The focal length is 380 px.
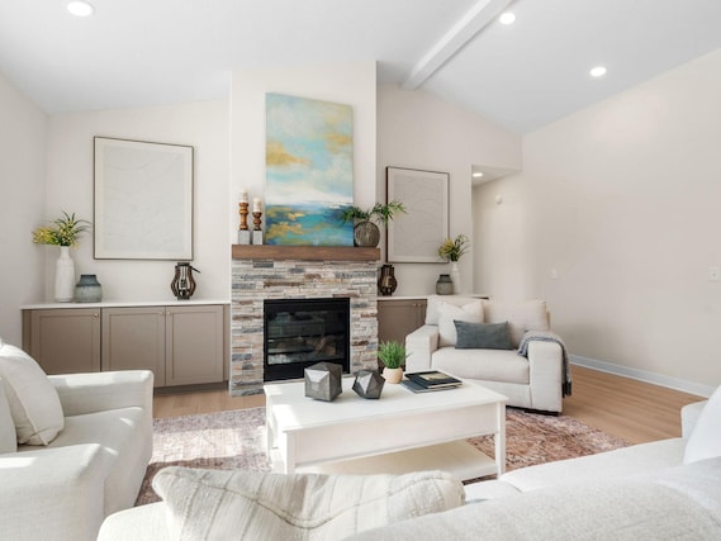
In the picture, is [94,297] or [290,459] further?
[94,297]

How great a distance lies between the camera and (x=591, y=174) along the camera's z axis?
4502mm

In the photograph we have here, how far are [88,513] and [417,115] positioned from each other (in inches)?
195

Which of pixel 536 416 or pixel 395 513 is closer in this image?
pixel 395 513

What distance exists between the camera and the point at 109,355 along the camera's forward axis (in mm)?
3266

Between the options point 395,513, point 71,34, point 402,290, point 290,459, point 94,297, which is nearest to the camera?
point 395,513

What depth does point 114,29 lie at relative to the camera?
261 centimetres

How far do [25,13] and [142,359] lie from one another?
2624mm

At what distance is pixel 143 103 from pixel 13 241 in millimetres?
1750

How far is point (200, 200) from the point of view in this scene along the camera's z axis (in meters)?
3.95

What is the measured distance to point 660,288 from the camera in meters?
3.85

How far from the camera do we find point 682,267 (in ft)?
12.1

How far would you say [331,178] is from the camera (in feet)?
12.8

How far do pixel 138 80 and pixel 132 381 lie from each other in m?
2.76

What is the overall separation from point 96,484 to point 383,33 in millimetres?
3926

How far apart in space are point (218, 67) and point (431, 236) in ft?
9.90

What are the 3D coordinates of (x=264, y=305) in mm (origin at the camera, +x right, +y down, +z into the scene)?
(-934, 341, 3638)

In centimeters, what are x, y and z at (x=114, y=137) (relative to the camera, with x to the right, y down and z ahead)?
(-244, -132, 367)

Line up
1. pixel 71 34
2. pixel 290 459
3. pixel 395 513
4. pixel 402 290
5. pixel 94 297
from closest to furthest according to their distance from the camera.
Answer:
pixel 395 513 < pixel 290 459 < pixel 71 34 < pixel 94 297 < pixel 402 290

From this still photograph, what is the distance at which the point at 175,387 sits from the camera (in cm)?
351

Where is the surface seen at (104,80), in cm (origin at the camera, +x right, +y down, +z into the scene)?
(-219, -163, 317)

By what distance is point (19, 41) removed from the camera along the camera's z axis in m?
2.47

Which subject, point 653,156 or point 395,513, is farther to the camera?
point 653,156
